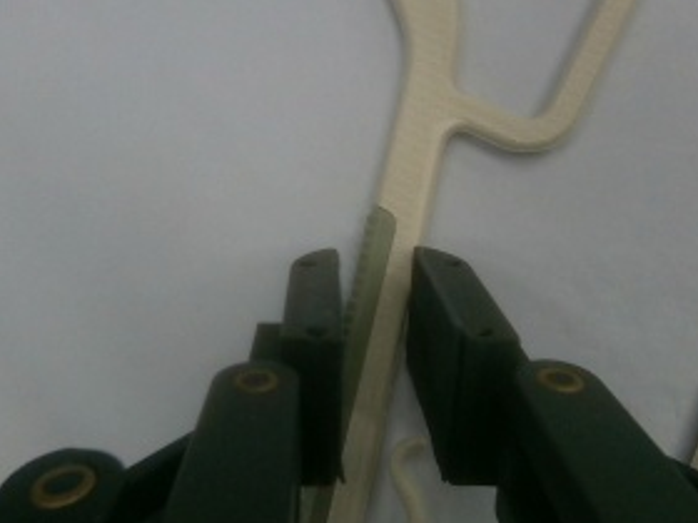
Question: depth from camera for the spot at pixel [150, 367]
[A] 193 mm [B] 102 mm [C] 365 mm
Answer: B

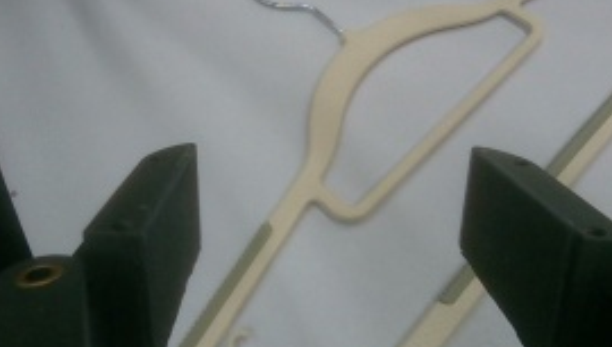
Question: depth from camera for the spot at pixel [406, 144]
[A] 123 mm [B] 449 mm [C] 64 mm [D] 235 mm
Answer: D

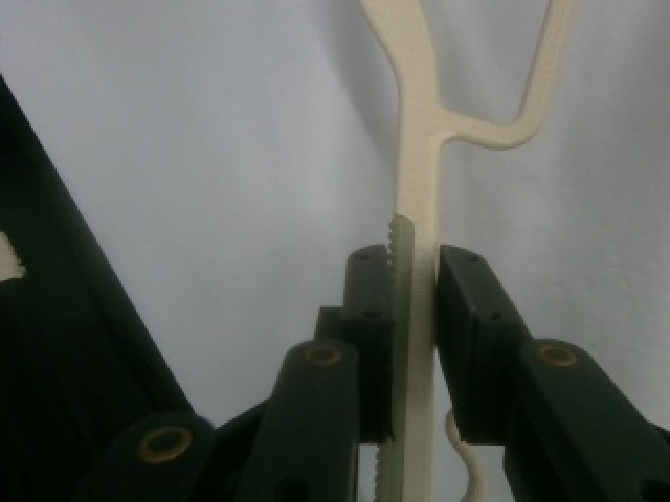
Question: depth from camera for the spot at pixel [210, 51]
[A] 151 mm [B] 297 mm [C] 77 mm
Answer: A

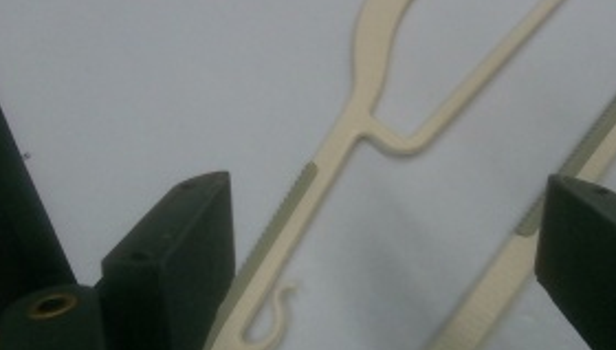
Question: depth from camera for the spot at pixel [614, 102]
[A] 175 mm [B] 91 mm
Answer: A

